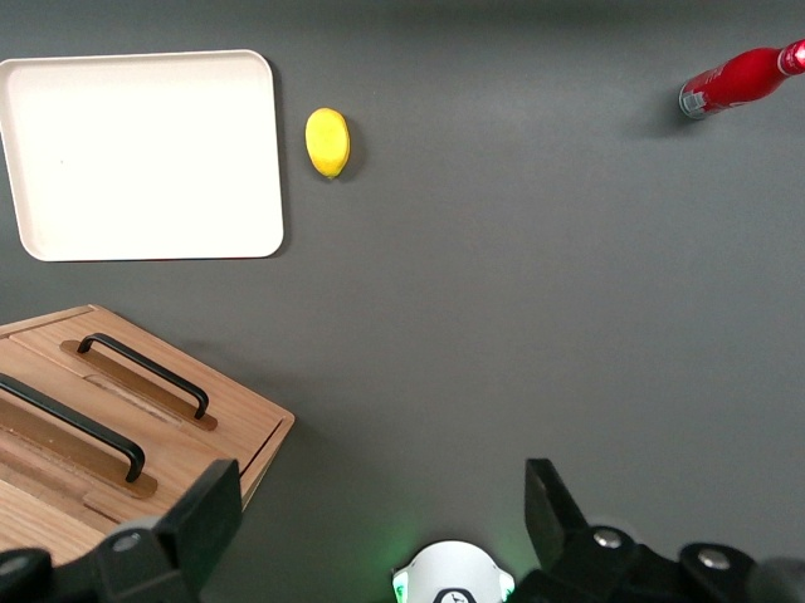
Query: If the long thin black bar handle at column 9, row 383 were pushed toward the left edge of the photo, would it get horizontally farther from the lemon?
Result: Yes.
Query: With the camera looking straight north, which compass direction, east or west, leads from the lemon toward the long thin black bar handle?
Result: West.
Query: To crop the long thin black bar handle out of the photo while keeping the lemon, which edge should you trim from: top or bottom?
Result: Bottom.
